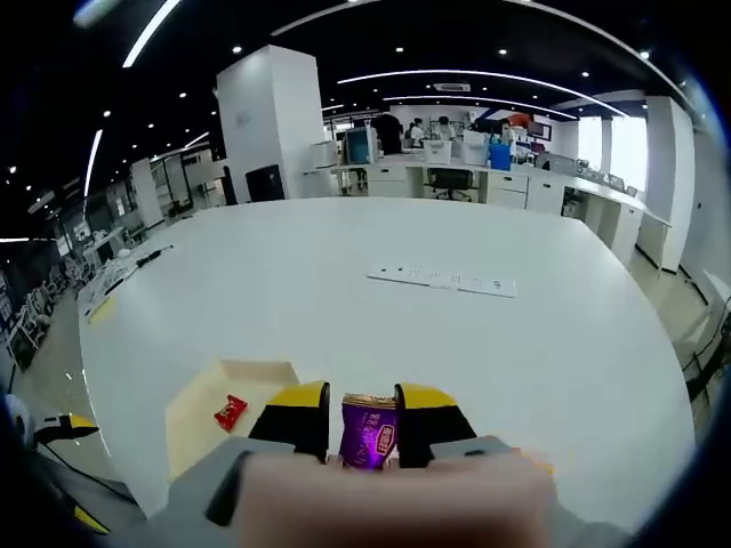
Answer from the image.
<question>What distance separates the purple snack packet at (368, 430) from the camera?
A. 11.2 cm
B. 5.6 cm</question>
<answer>A. 11.2 cm</answer>
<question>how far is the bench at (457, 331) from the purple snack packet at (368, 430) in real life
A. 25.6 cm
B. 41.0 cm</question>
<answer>A. 25.6 cm</answer>
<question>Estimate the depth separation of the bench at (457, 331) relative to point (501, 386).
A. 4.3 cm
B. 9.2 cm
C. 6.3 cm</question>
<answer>B. 9.2 cm</answer>
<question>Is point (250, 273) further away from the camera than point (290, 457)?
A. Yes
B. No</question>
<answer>A. Yes</answer>
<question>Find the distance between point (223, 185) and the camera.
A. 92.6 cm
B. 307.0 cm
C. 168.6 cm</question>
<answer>B. 307.0 cm</answer>
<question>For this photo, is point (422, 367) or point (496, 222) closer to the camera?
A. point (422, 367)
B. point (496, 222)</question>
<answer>A. point (422, 367)</answer>
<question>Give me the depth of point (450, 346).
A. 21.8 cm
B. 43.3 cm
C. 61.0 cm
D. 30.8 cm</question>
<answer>D. 30.8 cm</answer>
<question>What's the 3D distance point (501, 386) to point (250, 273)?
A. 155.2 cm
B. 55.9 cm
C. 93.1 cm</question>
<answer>B. 55.9 cm</answer>
